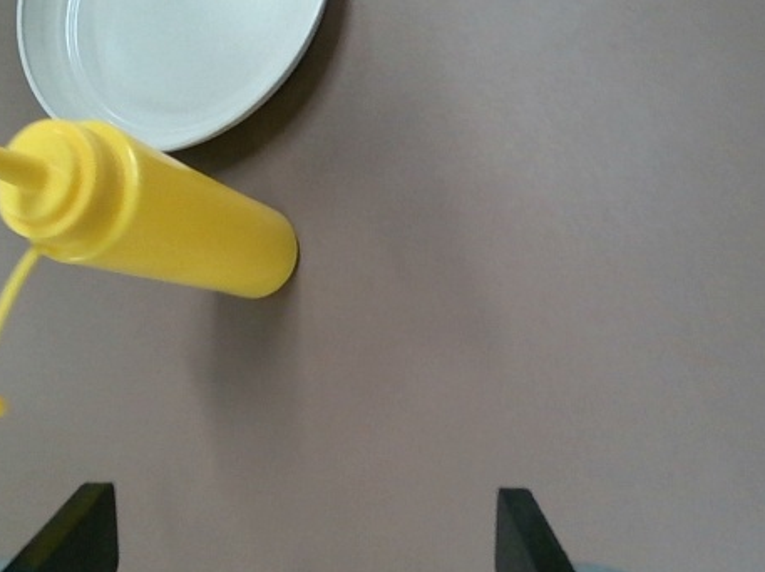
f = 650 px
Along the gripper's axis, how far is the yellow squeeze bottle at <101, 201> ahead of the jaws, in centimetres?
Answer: 4.2 centimetres.
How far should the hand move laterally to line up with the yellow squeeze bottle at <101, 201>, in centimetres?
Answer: 6.6 centimetres left.
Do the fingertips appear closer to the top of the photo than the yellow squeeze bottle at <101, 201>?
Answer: No.
